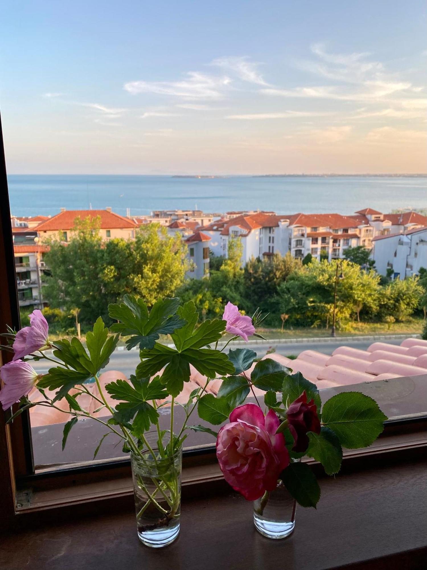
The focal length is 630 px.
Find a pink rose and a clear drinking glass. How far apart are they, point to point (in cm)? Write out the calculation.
Pink rose: at (251, 451), depth ≈ 72.2 cm
Clear drinking glass: at (156, 493), depth ≈ 78.0 cm
Offset in the image plane ≈ 13.3 cm
Depth offset = 78.0 - 72.2 = 5.8 cm
Straight-line distance = √(offset in the image plane² + depth offset²) = √(13.3² + 5.8²) = 14.5 cm
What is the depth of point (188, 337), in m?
0.74
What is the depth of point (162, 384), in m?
0.76
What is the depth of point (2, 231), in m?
0.77
